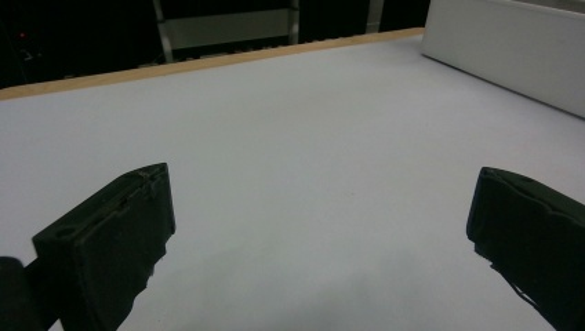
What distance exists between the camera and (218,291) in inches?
6.32

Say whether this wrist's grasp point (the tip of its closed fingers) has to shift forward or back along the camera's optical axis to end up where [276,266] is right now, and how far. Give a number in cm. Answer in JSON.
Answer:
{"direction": "forward", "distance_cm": 6.0}

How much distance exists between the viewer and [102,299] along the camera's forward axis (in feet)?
0.199

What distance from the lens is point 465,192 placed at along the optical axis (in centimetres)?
22.8

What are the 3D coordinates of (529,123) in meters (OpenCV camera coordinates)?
(0.249, -0.045, 0.313)

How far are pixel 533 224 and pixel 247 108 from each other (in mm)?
281

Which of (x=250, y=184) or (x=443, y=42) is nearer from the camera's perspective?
(x=250, y=184)

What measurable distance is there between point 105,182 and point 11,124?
148mm

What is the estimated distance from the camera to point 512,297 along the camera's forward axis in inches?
6.42

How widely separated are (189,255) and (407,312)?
0.410 feet

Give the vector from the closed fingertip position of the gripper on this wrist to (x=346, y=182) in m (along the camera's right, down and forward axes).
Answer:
(0.032, 0.006, 0.118)

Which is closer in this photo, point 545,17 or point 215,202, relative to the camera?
point 215,202

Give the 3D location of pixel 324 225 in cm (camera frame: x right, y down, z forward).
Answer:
(2.1, 4.0, 19.9)

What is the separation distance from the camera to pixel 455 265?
0.178 meters

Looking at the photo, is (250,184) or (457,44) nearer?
(250,184)

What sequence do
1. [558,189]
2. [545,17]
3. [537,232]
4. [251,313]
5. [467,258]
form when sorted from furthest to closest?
[545,17] → [558,189] → [467,258] → [251,313] → [537,232]

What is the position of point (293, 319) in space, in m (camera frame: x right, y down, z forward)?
(0.000, 0.078, 0.151)

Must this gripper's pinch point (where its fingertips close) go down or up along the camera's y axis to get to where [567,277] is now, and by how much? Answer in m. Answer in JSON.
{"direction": "down", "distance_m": 0.017}

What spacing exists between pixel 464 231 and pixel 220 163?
0.610 ft

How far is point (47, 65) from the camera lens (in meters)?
1.445

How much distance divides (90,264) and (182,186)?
0.560ft

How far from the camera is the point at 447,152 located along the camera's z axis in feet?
0.878

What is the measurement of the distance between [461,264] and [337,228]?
76 mm

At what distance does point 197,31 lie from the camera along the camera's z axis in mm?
1583

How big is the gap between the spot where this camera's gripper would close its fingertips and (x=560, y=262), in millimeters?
70

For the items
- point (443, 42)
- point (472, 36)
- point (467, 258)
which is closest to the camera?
point (467, 258)

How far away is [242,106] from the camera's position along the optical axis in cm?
32.4
